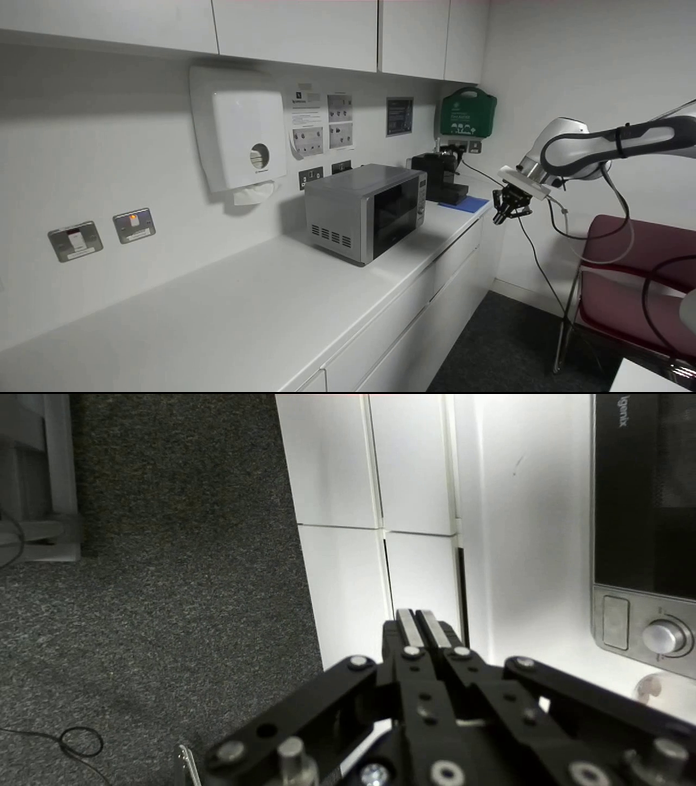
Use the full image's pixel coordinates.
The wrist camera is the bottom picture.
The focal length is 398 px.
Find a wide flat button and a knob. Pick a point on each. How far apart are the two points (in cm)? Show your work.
Wide flat button: pixel (617, 622), depth ≈ 44.5 cm
Knob: pixel (663, 636), depth ≈ 39.5 cm
Gap in the image plane ≈ 1.6 cm
Depth gap = 44.5 − 39.5 = 5.0 cm
Straight-line distance = √(gap in the image plane² + depth gap²) = √(1.6² + 5.0²) = 5.2 cm
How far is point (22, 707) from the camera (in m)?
1.18
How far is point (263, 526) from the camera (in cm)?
135.2
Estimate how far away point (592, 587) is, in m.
0.46
